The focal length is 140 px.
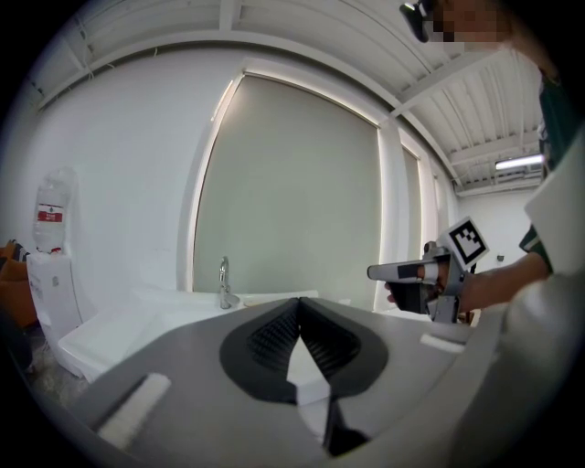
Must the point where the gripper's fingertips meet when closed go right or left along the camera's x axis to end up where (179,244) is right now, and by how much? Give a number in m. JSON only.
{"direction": "left", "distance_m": 0.575}

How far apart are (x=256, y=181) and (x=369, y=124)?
1549 mm

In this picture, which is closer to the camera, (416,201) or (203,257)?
(203,257)

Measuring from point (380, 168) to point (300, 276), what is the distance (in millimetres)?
1386

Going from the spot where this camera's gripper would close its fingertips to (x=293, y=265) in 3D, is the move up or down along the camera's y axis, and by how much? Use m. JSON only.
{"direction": "down", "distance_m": 0.159}

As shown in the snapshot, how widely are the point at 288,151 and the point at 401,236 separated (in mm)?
1253

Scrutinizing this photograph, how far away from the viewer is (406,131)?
1.305 metres

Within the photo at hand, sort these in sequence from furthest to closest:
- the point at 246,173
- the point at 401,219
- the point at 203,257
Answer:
1. the point at 401,219
2. the point at 246,173
3. the point at 203,257

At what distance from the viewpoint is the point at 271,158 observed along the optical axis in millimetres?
865

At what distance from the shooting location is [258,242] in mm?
821

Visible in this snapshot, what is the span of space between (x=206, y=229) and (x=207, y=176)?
0.327 metres

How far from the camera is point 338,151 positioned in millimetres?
1067

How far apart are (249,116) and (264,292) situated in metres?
1.245

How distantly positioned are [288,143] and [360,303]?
1.477m

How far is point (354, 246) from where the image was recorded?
1093 millimetres

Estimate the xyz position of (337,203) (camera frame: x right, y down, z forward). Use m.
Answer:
(0.337, -0.236, 1.039)

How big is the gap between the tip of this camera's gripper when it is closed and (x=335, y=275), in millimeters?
991

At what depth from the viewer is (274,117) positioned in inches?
34.47

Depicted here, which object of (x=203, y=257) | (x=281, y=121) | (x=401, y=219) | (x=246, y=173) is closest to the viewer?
(x=203, y=257)

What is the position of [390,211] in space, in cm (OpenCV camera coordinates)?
(95.1, -21.8, 119.8)

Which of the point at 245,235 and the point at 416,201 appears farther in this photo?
the point at 416,201

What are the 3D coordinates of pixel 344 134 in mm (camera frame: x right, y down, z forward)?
(468, -937, 1103)

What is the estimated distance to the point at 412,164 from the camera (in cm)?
158.1

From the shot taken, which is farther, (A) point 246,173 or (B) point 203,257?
(A) point 246,173

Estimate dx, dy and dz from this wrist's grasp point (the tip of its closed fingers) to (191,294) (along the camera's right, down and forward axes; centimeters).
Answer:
(-50.3, 24.1, 43.0)

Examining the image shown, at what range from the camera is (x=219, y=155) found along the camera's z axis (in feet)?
2.469

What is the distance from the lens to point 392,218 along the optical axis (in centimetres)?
117.5
